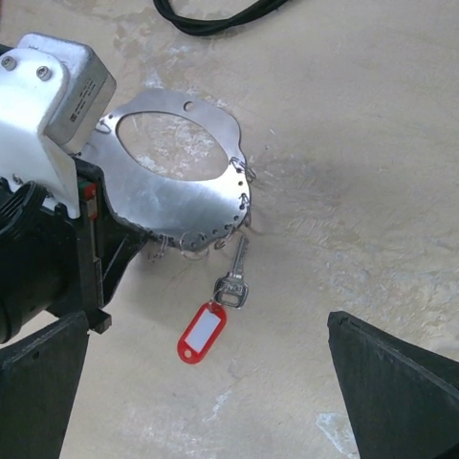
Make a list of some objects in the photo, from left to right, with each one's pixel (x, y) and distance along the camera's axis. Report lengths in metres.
- silver metal plate: [190, 216]; 0.324 m
- key with red tag: [209, 320]; 0.301 m

